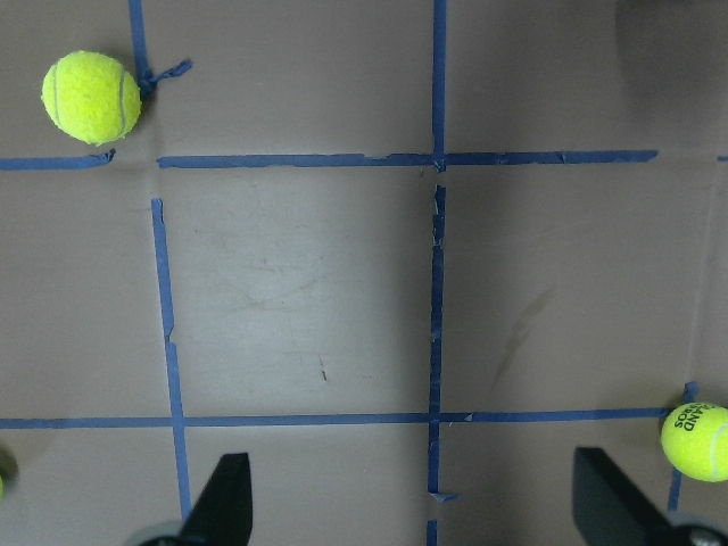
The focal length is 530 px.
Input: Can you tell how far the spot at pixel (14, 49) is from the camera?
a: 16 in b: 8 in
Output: a
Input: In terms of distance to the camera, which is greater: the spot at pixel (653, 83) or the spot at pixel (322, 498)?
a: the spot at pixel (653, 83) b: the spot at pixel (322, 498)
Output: b
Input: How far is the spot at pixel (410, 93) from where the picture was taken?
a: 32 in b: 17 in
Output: b
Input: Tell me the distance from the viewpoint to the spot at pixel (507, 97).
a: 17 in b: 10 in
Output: a
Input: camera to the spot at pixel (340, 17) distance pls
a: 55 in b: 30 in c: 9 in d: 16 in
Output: d
